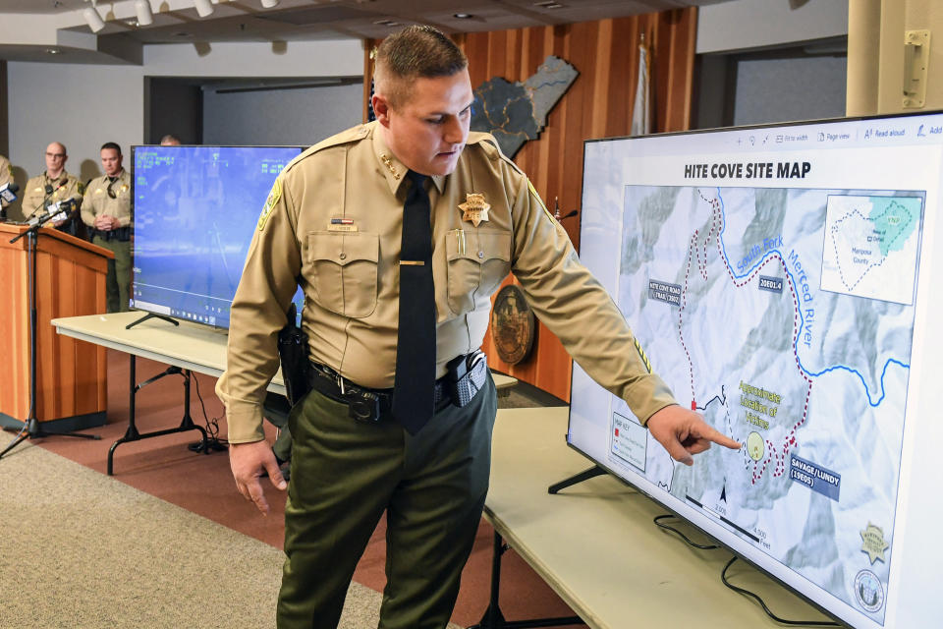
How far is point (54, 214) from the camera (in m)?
3.863
